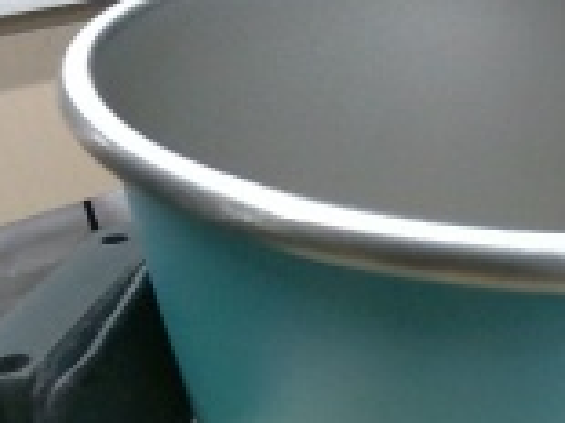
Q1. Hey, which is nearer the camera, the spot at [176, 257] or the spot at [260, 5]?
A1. The spot at [176, 257].

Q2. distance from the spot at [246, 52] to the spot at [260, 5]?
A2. 0.7cm.

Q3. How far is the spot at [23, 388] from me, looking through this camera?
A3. 7.1cm.

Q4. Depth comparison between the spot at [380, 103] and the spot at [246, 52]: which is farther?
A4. The spot at [380, 103].

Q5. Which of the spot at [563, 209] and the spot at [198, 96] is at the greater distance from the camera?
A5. The spot at [563, 209].

